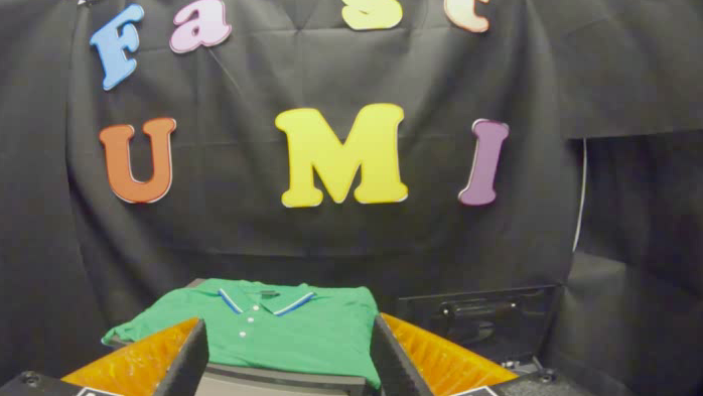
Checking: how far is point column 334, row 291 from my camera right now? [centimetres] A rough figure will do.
62cm from the camera.
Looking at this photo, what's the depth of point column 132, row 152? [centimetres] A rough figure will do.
It's about 89cm away.
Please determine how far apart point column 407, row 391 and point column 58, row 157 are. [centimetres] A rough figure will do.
approx 129cm
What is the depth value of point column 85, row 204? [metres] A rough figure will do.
Depth: 0.88m.
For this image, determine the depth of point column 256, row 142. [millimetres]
It's about 890mm away.
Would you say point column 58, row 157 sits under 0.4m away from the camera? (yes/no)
No
